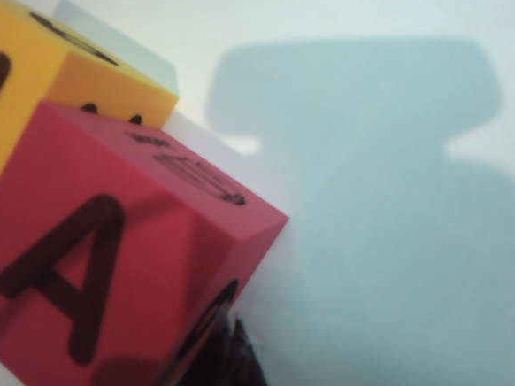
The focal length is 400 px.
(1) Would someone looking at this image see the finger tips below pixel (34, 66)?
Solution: Yes.
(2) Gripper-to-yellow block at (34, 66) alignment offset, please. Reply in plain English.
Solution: 3.9 centimetres to the left and 5.7 centimetres up, roughly.
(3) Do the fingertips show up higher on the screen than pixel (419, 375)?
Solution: Yes.
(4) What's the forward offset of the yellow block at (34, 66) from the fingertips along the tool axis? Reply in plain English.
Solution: 1.8 centimetres from the fingertips.
